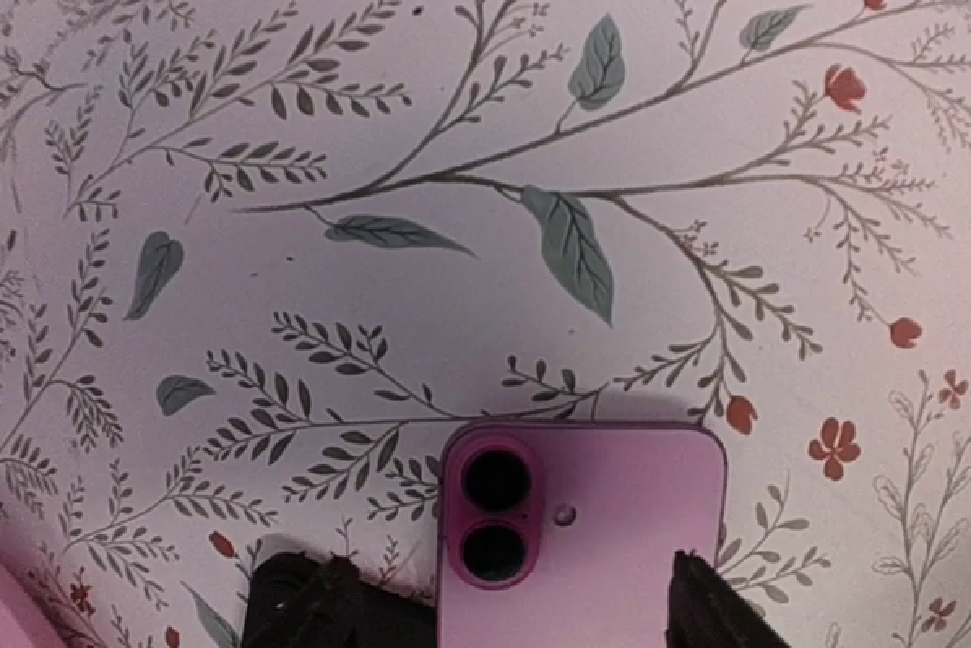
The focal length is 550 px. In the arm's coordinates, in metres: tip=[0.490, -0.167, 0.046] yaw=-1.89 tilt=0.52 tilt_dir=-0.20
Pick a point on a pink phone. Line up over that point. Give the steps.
Pink phone: pixel (569, 520)
Where the gripper would land: (525, 535)
Offset right in the picture ≈ 0.011 m
Offset up in the picture ≈ -0.001 m
Picture right, in the arm's axes = (cos(yaw), sin(yaw)) = (cos(-1.89), sin(-1.89)) = (-0.314, -0.949)
Picture up, in the arm's axes = (-sin(yaw), cos(yaw)) = (0.949, -0.314)
Move = offset right · picture right + offset up · picture up = 0.011 · (-0.314, -0.949) + (-0.001) · (0.949, -0.314) = (-0.004, -0.010) m
Target = tip + move = (0.490, -0.167) + (-0.004, -0.010) = (0.486, -0.177) m
Length of the move = √((-0.004)² + (-0.010)²) = 0.011 m
Lined up before the move (within 0.02 m)? 0.011 < 0.02, so yes
